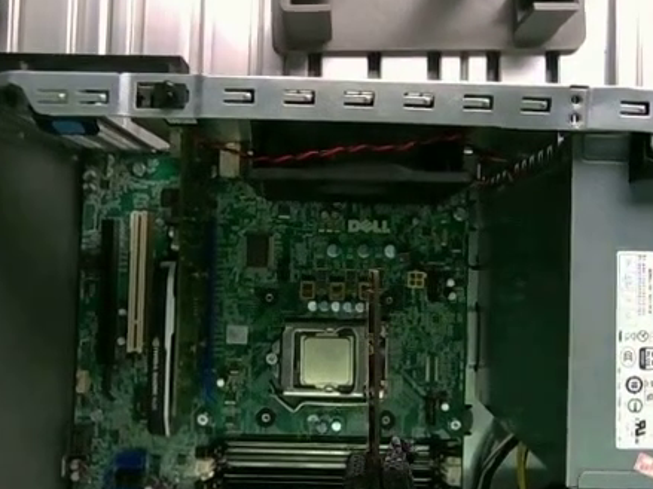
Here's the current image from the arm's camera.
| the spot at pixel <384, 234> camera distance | 14.7 in. |
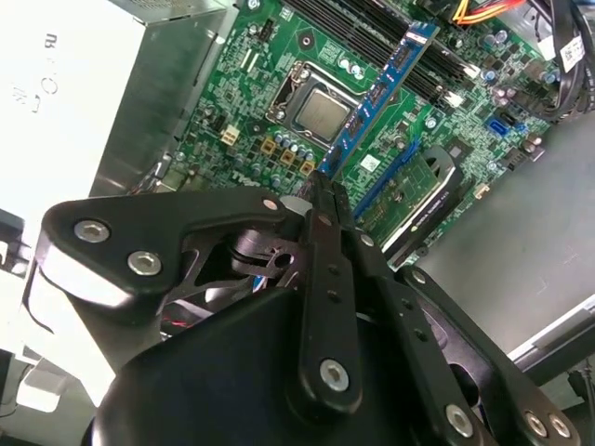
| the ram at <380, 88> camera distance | 7.0 in. |
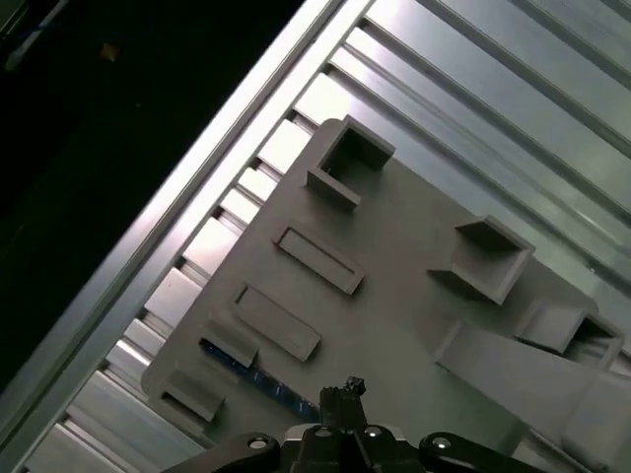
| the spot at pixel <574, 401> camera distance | 4.8 in. |
